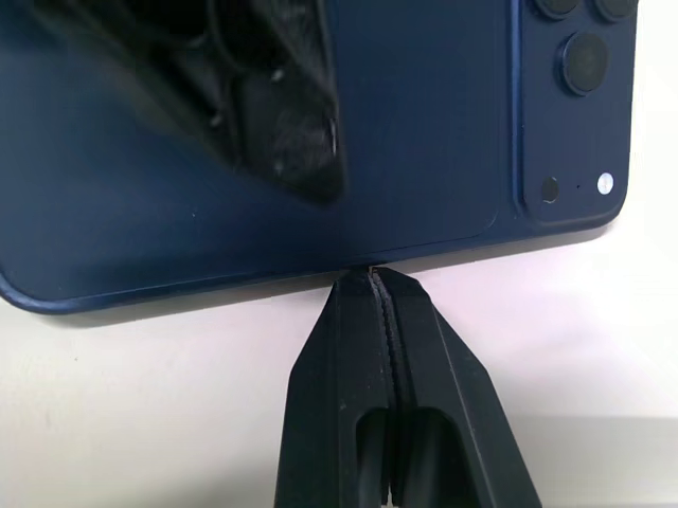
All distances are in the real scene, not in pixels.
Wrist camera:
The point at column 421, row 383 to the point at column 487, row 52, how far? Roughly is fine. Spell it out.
eight centimetres
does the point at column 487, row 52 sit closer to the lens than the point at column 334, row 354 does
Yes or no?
no
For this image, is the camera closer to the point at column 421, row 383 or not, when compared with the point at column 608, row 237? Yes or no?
yes
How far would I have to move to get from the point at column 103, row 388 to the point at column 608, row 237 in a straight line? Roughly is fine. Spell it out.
fifteen centimetres
